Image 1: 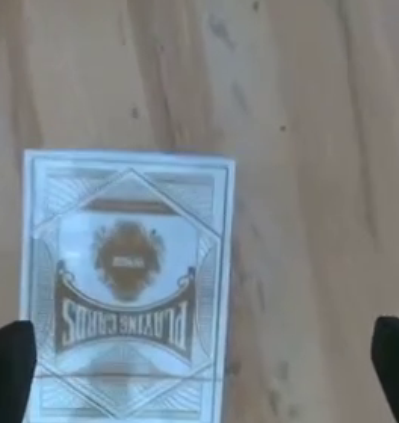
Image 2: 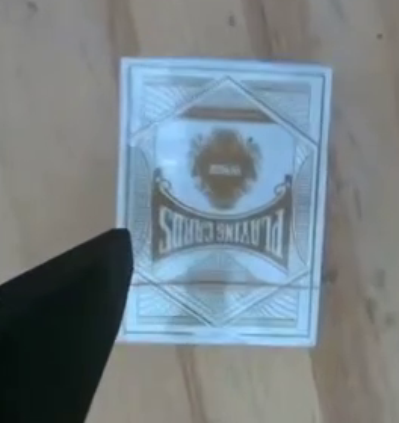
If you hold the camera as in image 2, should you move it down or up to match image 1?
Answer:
up
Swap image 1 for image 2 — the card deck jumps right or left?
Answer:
right
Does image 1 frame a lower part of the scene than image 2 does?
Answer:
no
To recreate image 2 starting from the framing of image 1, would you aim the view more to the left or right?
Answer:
left
